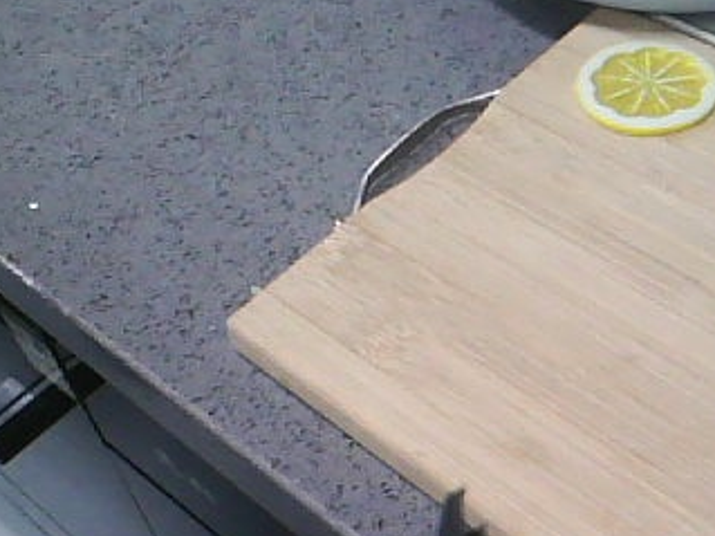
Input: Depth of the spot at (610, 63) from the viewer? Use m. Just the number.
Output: 0.471
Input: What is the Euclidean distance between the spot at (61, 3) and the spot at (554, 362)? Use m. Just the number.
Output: 0.338
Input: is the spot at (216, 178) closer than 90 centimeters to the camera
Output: Yes
